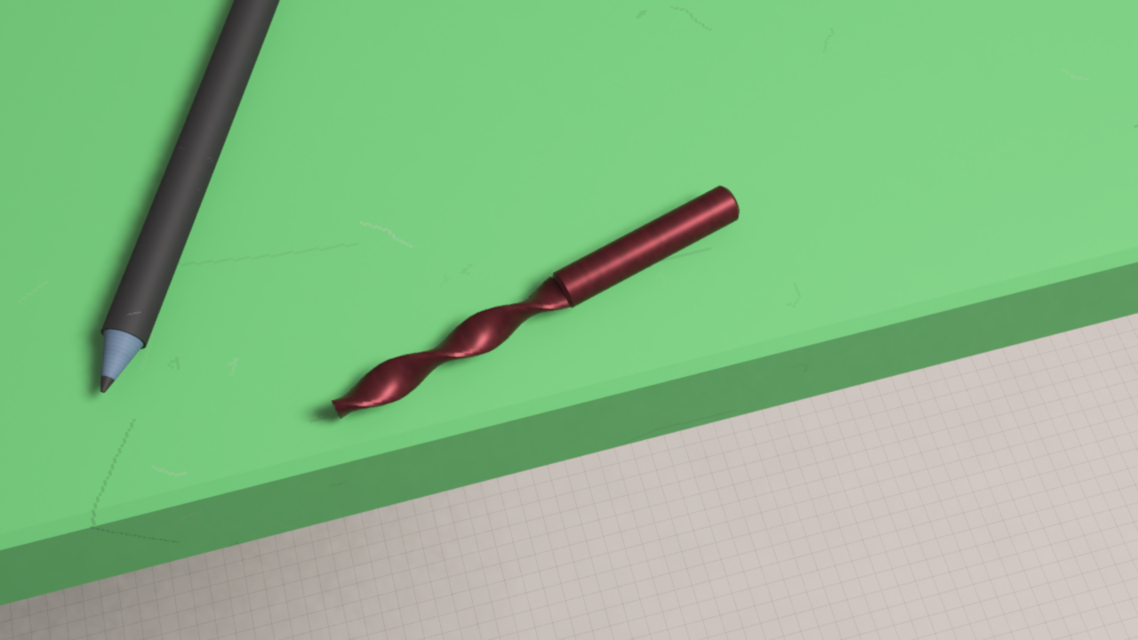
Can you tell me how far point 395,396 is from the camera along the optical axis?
9.32 inches

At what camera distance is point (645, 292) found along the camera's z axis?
9.77 inches

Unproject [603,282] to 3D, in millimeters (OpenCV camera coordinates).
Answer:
(6, -6, 243)

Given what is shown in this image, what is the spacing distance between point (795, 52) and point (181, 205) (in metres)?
0.117

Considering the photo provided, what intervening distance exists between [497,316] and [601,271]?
0.019 m

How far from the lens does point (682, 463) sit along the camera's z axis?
1.069 meters

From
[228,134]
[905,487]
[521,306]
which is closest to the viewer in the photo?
[521,306]

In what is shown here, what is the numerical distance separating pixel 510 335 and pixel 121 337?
66 mm

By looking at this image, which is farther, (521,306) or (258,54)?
(258,54)

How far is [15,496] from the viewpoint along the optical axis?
0.769 ft

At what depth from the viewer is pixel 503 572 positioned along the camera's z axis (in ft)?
3.400

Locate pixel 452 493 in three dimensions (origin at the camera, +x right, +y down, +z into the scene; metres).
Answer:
(-0.088, 0.130, 1.063)

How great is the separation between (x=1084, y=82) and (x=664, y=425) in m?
0.101

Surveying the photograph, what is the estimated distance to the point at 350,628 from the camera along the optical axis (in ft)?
3.350

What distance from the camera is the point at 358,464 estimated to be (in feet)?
0.787

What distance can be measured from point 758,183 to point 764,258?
15 mm

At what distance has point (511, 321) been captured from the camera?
24.1 cm

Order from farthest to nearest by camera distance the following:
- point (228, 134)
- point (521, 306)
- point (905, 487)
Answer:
point (905, 487), point (228, 134), point (521, 306)

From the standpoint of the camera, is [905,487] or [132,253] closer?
[132,253]

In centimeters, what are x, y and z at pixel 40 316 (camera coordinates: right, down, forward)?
(-9.3, -0.1, 24.9)

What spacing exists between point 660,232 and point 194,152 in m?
0.084

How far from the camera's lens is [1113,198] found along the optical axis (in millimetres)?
254
